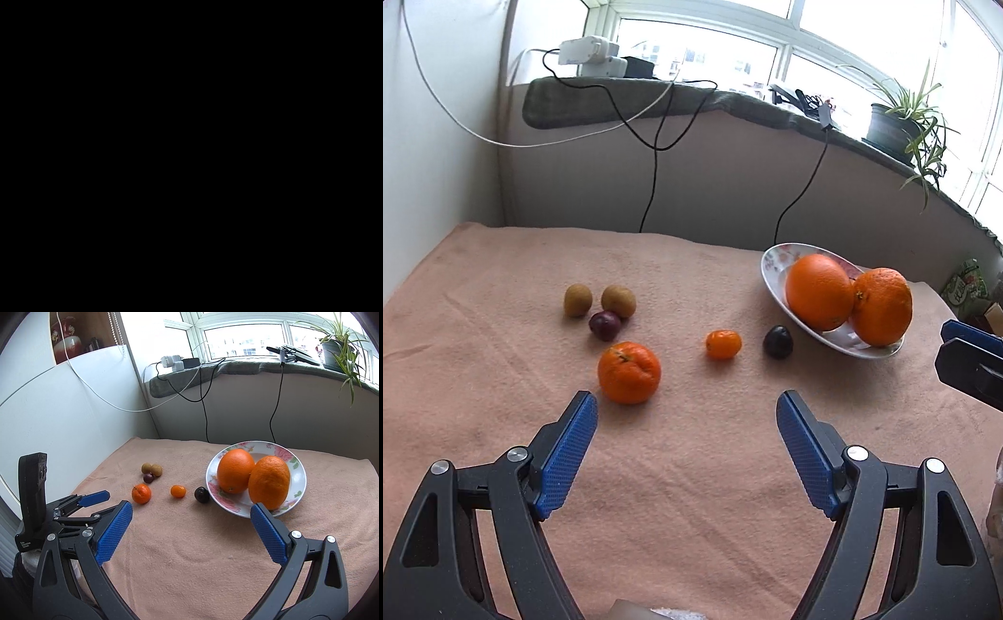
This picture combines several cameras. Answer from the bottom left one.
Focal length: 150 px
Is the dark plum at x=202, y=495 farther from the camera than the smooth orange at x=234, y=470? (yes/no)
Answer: Yes.
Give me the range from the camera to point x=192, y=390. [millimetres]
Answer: 448mm.
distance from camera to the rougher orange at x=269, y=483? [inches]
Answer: 5.9in.
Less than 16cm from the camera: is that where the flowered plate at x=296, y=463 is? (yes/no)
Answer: No.
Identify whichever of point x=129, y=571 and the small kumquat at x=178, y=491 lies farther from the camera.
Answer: The small kumquat at x=178, y=491.
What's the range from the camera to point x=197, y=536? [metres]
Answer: 0.196m.
